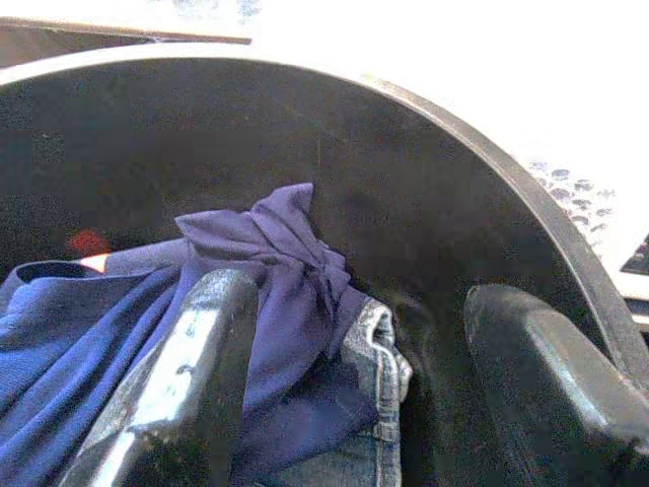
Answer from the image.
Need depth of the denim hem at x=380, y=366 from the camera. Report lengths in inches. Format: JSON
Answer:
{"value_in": 10.4}
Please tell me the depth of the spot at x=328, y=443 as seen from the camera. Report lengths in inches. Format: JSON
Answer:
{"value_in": 7.8}
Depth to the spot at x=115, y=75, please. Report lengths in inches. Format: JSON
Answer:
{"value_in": 7.3}
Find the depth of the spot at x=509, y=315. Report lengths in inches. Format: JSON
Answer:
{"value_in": 3.2}
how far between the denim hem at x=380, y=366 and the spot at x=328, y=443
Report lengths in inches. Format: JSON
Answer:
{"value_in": 3.0}
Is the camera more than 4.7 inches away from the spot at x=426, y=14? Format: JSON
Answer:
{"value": true}
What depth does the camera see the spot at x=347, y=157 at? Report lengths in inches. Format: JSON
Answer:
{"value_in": 8.2}
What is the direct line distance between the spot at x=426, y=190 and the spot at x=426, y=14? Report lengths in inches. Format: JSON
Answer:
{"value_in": 2.7}
